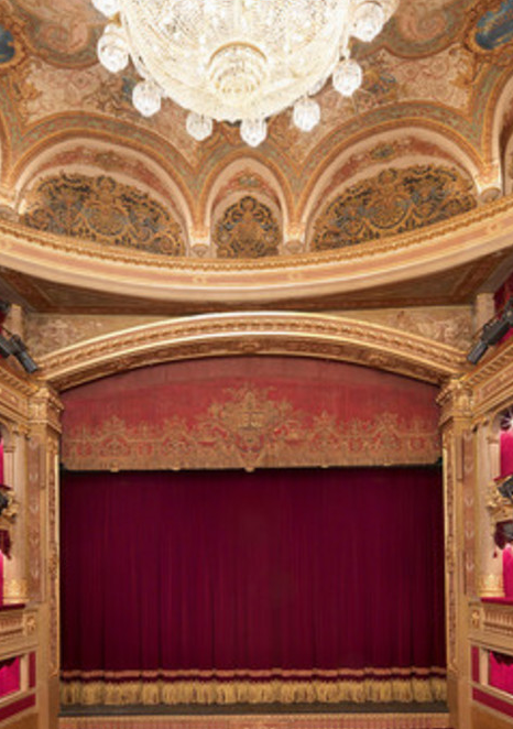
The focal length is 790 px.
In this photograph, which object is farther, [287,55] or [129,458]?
[129,458]

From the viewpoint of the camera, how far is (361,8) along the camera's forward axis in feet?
19.9

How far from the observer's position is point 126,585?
1582 cm

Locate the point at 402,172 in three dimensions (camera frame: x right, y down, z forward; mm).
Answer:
(2534, -3333, 13897)

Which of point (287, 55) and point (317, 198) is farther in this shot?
point (317, 198)

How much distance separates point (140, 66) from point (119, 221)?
25.5 feet

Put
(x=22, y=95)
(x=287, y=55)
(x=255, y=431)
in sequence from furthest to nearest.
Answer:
(x=255, y=431), (x=22, y=95), (x=287, y=55)

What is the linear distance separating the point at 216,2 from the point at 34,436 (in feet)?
30.9

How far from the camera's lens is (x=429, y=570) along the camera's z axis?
15.7 metres

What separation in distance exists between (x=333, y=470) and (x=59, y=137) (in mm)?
8156

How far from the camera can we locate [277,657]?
15.4 meters

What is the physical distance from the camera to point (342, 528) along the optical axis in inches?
631

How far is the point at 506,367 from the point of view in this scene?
12.0 metres

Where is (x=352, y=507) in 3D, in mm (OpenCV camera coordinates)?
(1951, 2893, 16029)

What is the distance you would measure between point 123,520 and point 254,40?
11.8 m

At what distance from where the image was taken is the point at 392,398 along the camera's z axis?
1500 centimetres

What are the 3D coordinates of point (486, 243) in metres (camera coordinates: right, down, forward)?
(3.50, -1.83, 12.17)

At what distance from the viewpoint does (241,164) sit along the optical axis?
46.5 ft

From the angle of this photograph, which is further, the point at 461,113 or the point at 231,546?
the point at 231,546

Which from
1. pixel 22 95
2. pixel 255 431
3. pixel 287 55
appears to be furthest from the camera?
pixel 255 431

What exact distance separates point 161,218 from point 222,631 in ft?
26.6

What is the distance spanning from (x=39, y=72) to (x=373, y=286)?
249 inches

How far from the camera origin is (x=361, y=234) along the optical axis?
46.3ft
